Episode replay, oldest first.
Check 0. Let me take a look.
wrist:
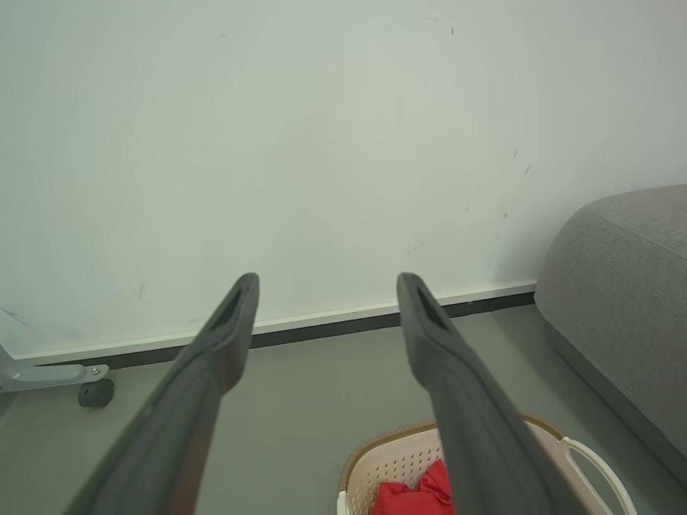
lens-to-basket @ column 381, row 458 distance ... 445 millimetres.
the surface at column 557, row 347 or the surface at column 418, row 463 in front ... The surface at column 418, row 463.
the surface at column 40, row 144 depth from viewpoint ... 512 millimetres.
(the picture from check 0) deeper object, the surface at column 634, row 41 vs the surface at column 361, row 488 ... The surface at column 634, row 41.
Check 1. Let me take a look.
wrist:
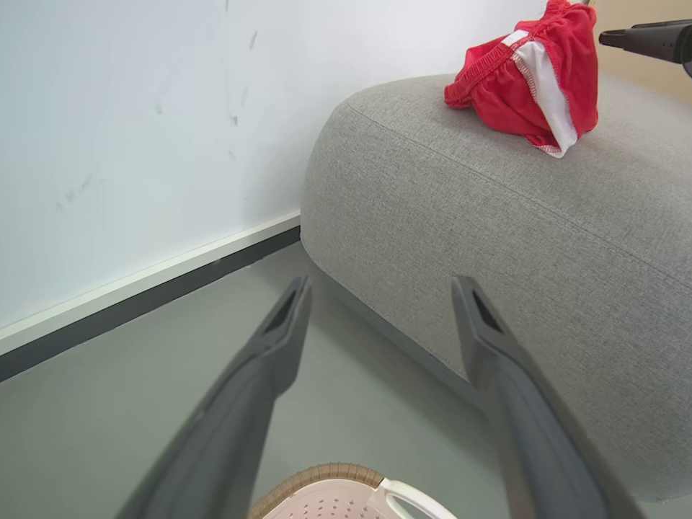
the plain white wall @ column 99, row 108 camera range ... 358 millimetres.
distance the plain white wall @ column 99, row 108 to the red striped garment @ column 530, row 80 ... 411 millimetres.
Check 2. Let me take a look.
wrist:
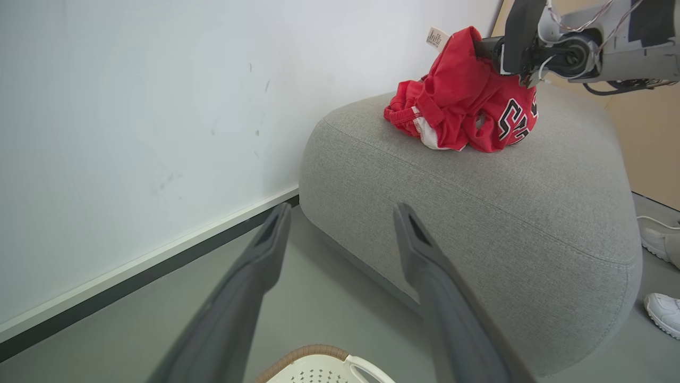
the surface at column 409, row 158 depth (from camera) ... 393 millimetres.
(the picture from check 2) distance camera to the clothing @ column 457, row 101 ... 340 millimetres.
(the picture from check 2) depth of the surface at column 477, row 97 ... 333 millimetres.
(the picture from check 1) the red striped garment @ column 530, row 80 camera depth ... 299 millimetres.
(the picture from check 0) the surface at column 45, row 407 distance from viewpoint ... 627 millimetres.
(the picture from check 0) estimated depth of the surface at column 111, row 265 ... 621 millimetres.
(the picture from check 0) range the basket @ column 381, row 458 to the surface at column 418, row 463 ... 64 millimetres.
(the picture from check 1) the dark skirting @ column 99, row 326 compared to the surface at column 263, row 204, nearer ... The dark skirting @ column 99, row 326.
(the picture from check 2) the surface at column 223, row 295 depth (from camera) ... 69 millimetres.
